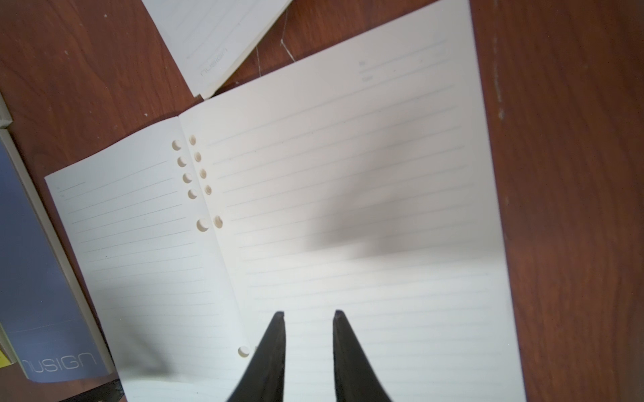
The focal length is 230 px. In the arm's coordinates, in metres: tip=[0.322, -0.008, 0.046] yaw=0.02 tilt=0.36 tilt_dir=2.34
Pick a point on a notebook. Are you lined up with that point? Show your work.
Notebook: at (307, 198)
Going straight down, the gripper lands at: (331, 280)
Gap right in the image: about -0.014 m
Gap up in the image: about 0.044 m
Image right, in the arm's axes = (cos(yaw), sin(yaw)) = (cos(0.02), sin(0.02)) = (1.000, 0.020)
Image up, in the arm's axes = (-sin(yaw), cos(yaw)) = (-0.020, 1.000)
Move = gap right * image right + gap up * image up = -0.014 * (1.000, 0.020) + 0.044 * (-0.020, 1.000) = (-0.015, 0.044) m
Goal = tip + move = (0.322, -0.008) + (-0.015, 0.044) = (0.307, 0.036) m
Distance to move = sqrt((-0.015)^2 + 0.044^2) = 0.046 m
Lined up (within 0.02 m)? 0.046 >= 0.02, so no
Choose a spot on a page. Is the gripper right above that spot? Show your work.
Page: at (211, 32)
Going straight down, the gripper lands at: (331, 280)
Gap right in the image: about -0.066 m
Gap up in the image: about 0.124 m
Image right, in the arm's axes = (cos(yaw), sin(yaw)) = (cos(0.02), sin(0.02)) = (1.000, 0.020)
Image up, in the arm's axes = (-sin(yaw), cos(yaw)) = (-0.020, 1.000)
Move = gap right * image right + gap up * image up = -0.066 * (1.000, 0.020) + 0.124 * (-0.020, 1.000) = (-0.068, 0.123) m
Goal = tip + move = (0.322, -0.008) + (-0.068, 0.123) = (0.254, 0.115) m
Distance to move = sqrt((-0.068)^2 + 0.123^2) = 0.141 m
Lined up (within 0.02 m)? 0.141 >= 0.02, so no
